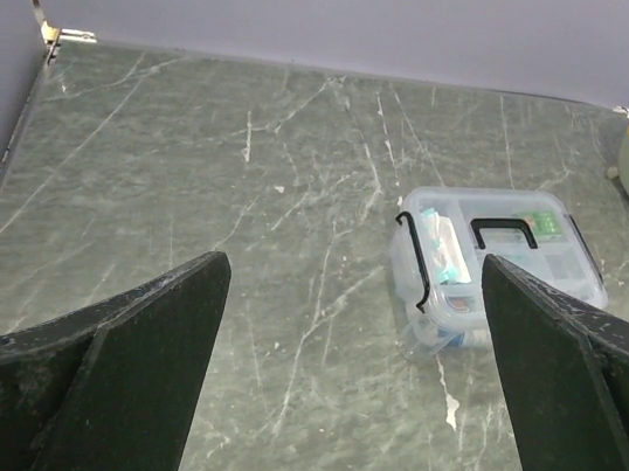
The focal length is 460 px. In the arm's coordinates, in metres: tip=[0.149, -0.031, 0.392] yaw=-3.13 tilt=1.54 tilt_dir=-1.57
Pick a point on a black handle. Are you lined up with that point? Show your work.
Black handle: pixel (406, 215)
Where the gripper would land if it went straight down: (263, 460)
Gap right in the picture ≈ 0.107 m
Gap up in the picture ≈ 0.228 m
Picture right, in the arm's axes = (cos(yaw), sin(yaw)) = (cos(-3.13), sin(-3.13)) = (-1.000, -0.012)
Picture up, in the arm's axes = (-sin(yaw), cos(yaw)) = (0.012, -1.000)
Move = gap right · picture right + gap up · picture up = 0.107 · (-1.000, -0.012) + 0.228 · (0.012, -1.000) = (-0.104, -0.229) m
Target = tip + move = (0.149, -0.031) + (-0.104, -0.229) = (0.045, -0.260) m
Distance to move = √((-0.104)² + (-0.229)²) = 0.252 m
Lined up (within 0.02 m)? 0.252 ≥ 0.02, so no
